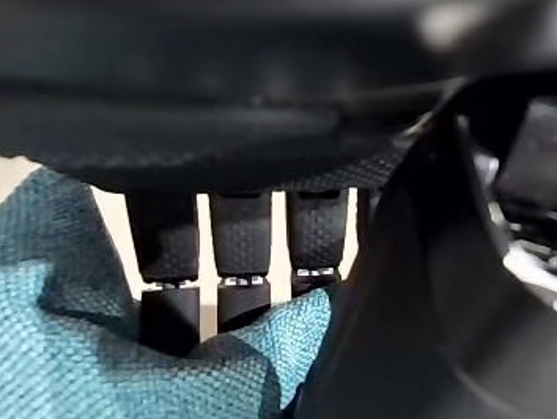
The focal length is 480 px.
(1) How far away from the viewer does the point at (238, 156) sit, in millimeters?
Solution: 76 mm
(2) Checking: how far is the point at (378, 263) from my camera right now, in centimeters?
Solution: 6.6 cm
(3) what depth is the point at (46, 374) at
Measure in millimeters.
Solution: 73 mm
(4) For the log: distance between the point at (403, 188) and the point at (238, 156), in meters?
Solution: 0.026 m
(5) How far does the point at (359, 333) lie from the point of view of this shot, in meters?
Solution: 0.067 m
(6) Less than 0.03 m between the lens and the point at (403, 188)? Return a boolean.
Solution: False
